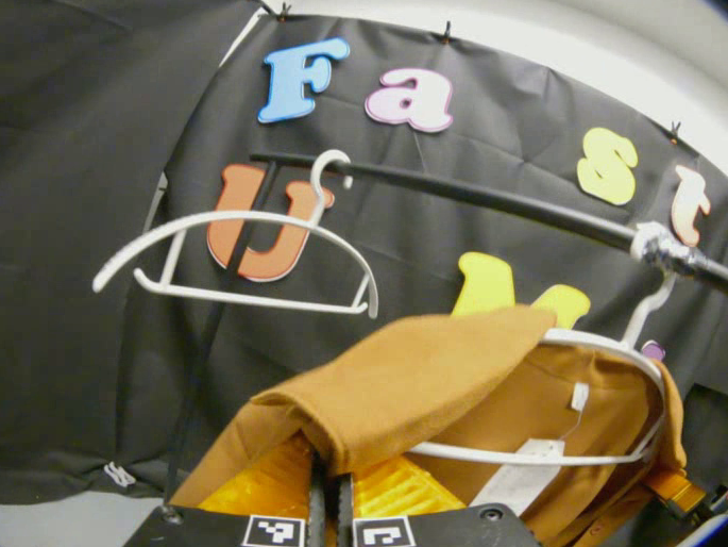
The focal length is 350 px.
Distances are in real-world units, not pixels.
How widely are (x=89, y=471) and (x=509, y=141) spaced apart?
5.704ft

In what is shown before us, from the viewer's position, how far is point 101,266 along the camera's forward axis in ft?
2.129

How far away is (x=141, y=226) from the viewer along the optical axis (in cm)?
71.7

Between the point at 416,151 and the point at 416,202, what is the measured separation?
0.470 ft

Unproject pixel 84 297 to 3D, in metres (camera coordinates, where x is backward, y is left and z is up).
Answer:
(-0.625, 0.682, -0.064)

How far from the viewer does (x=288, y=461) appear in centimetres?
9.8

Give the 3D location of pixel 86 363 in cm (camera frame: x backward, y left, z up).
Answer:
(-65.3, 73.4, -27.3)

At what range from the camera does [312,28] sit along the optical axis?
0.786 metres

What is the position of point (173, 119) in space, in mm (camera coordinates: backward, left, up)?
(-694, 480, 458)

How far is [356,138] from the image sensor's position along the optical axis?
0.749 meters

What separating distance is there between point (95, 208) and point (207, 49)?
592 mm

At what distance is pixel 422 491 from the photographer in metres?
0.083

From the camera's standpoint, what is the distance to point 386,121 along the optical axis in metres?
0.739

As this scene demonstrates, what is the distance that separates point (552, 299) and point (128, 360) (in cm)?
111.4

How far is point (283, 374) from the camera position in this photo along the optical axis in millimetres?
751

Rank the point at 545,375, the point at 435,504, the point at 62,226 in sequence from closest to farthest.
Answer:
the point at 435,504
the point at 545,375
the point at 62,226

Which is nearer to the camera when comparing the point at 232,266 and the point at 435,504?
the point at 435,504

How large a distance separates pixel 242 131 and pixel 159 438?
108.3cm

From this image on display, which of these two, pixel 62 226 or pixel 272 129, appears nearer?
pixel 62 226

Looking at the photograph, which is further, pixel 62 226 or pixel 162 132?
pixel 162 132

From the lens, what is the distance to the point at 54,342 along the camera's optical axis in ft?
1.859

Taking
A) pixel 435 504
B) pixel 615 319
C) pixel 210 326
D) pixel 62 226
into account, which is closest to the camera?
pixel 435 504

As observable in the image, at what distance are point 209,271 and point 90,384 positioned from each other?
20.69 inches
